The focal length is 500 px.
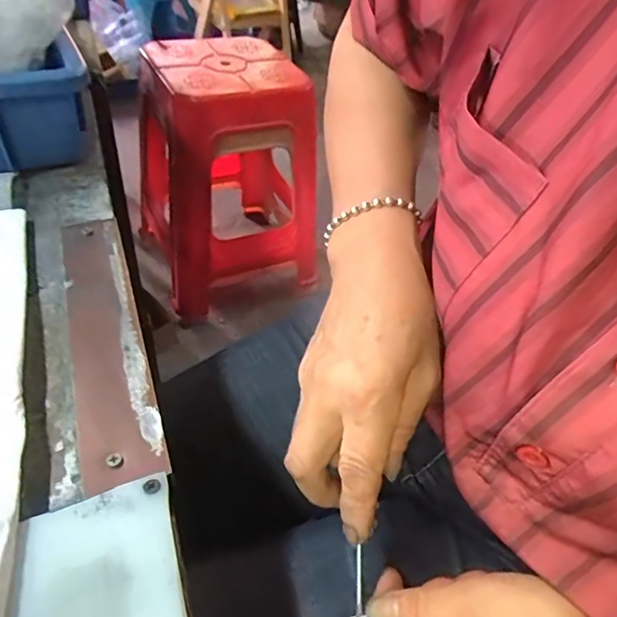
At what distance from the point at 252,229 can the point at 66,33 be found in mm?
1152

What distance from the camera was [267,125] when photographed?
0.962 metres

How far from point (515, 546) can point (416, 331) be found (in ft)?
0.367

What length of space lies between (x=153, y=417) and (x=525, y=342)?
0.175 meters

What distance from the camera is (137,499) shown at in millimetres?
214

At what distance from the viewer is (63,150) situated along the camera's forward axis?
41.8cm

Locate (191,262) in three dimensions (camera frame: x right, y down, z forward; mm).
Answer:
(-248, -98, 1064)

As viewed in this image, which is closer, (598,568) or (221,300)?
(598,568)

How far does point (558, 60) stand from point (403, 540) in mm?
291

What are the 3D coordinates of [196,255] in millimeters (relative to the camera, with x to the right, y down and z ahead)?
(-235, -111, 1054)

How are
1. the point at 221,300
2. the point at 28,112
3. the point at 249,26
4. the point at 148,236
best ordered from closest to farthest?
the point at 28,112 → the point at 221,300 → the point at 148,236 → the point at 249,26

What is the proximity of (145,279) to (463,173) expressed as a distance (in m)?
1.155

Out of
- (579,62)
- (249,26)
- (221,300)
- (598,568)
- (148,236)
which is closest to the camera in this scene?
(579,62)

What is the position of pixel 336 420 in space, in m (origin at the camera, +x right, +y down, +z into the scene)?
(0.014, 0.055, 0.248)

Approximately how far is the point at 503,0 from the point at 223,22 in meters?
2.042

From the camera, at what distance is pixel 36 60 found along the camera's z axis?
394 mm

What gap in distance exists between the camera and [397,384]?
0.780ft

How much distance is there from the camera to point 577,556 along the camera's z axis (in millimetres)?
225

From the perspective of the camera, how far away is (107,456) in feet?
0.755

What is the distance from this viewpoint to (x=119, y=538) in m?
0.203

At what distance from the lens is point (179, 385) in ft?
1.289

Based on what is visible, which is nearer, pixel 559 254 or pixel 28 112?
pixel 559 254

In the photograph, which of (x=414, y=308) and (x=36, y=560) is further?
(x=414, y=308)
